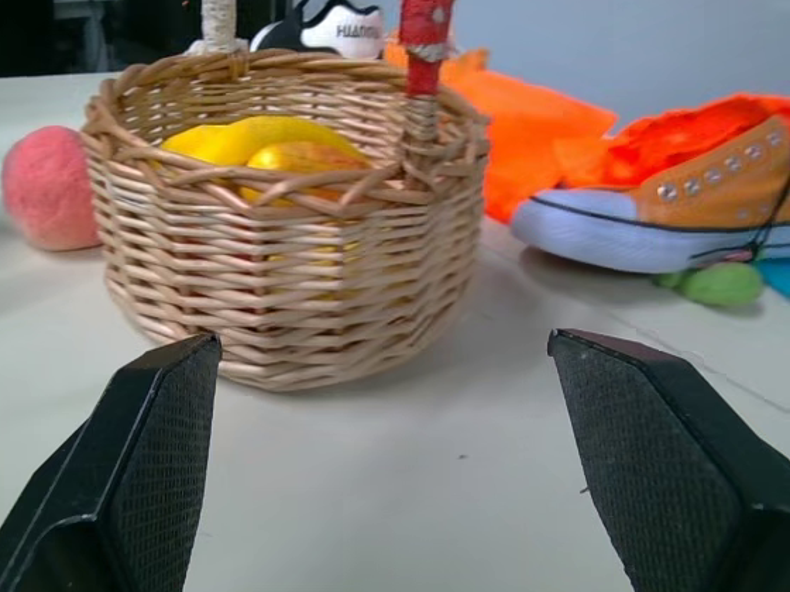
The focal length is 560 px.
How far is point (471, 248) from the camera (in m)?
0.266
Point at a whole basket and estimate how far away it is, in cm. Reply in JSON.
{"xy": [322, 292], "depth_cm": 21.6}
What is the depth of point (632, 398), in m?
0.076
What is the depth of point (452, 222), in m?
0.234
